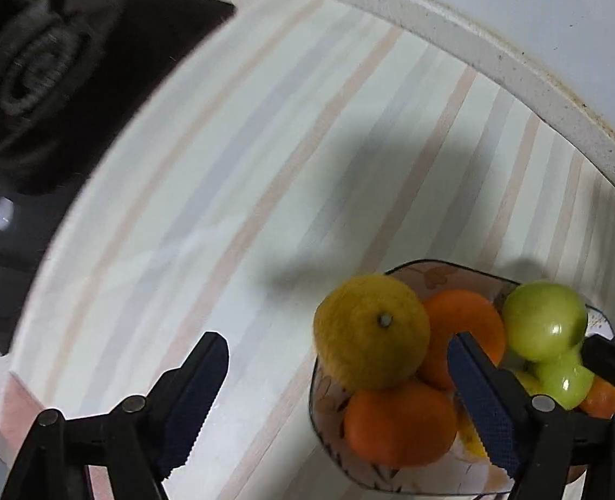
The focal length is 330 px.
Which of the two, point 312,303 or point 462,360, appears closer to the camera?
point 462,360

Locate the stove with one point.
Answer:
(36,76)

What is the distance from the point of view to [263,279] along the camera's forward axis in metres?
0.222

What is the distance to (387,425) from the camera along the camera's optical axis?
0.146m

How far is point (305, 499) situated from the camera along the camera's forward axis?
0.640 feet

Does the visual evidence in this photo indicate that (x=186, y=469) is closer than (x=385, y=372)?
No

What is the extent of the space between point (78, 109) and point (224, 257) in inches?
8.34

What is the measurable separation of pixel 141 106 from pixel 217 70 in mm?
74

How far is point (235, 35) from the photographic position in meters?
0.257

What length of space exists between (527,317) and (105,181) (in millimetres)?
315

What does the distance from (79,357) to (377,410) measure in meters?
0.222

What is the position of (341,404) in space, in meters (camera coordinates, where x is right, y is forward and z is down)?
(0.020, 0.194, 0.098)

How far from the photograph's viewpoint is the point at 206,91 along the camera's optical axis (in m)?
0.246

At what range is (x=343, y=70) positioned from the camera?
0.826 ft

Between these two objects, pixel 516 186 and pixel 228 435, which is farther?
pixel 516 186

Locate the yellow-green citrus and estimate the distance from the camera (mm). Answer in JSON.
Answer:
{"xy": [372, 331], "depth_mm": 135}

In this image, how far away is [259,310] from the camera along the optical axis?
8.62 inches

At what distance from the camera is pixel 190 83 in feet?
0.810

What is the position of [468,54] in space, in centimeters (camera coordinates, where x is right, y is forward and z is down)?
(14.8, 24.7, -18.5)
